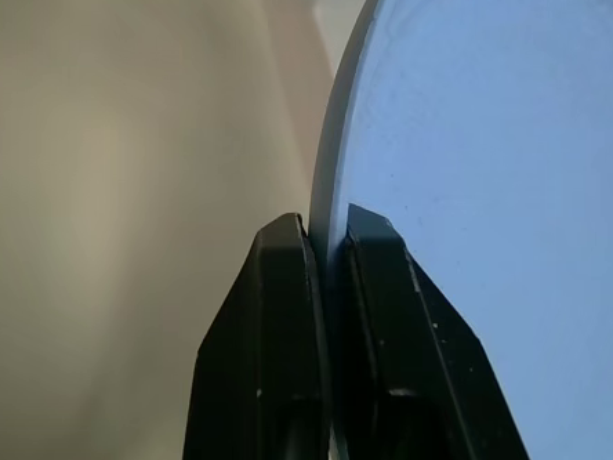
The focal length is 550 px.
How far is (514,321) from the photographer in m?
0.144

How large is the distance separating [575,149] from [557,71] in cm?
2.3

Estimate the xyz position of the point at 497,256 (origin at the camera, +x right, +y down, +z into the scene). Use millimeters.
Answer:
(47, 6, 140)

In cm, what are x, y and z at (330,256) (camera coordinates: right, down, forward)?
(0.3, 0.4, 8.0)

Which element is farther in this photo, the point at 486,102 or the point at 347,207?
the point at 486,102

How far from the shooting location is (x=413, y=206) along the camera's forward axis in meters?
0.124

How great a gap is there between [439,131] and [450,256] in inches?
1.15

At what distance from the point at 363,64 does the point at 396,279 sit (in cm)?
3.4

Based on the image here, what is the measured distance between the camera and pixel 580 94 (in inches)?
6.34

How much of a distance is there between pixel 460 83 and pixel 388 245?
0.070 m

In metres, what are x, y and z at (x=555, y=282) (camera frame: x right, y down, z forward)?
(0.067, 0.014, 0.154)

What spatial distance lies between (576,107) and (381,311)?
4.81 inches

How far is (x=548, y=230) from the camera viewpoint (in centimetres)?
15.3

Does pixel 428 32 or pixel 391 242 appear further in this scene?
pixel 428 32

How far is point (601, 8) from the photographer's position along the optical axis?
162 millimetres

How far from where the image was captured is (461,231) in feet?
0.437

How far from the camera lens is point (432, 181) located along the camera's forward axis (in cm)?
12.8

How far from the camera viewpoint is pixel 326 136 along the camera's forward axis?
0.087 metres

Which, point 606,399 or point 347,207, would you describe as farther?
point 606,399

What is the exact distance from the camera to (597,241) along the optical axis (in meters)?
0.167

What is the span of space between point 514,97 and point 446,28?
0.029 m
